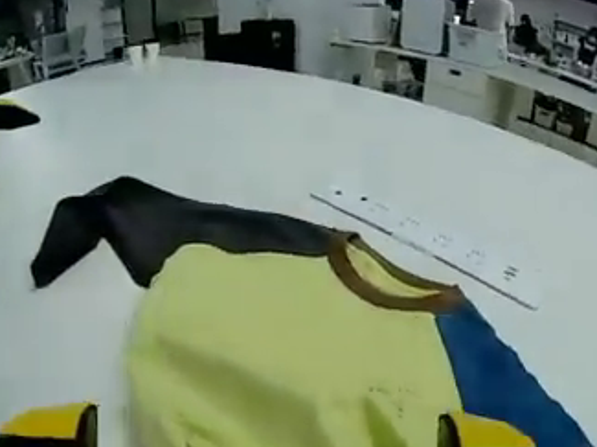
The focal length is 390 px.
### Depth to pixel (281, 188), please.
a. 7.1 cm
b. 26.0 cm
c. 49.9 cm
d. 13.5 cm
c

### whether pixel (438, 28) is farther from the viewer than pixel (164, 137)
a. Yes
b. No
a

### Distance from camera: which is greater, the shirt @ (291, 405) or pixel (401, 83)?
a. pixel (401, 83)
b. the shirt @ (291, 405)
a

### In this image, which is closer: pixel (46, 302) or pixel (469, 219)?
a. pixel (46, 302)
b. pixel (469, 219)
a

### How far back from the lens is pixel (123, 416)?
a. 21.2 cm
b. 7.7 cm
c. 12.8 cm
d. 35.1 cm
a

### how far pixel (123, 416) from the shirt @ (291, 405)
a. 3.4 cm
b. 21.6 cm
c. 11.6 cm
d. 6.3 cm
c

